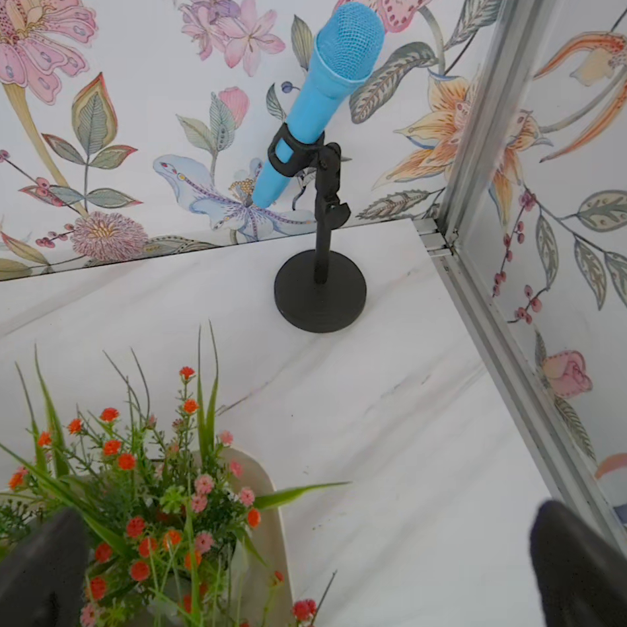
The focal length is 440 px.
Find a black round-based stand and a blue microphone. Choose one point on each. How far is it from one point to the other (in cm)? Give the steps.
Black round-based stand: pixel (318, 307), depth ~ 51.3 cm
Blue microphone: pixel (349, 39), depth ~ 30.7 cm
Offset across the image ~ 18.1 cm
Depth offset = 51.3 - 30.7 = 20.6 cm
Straight-line distance = sqrt(offset across the image**2 + depth offset**2) = sqrt(18.1**2 + 20.6**2) = 27.4 cm
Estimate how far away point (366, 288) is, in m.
0.528
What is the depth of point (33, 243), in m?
0.534
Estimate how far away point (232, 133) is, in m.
0.484
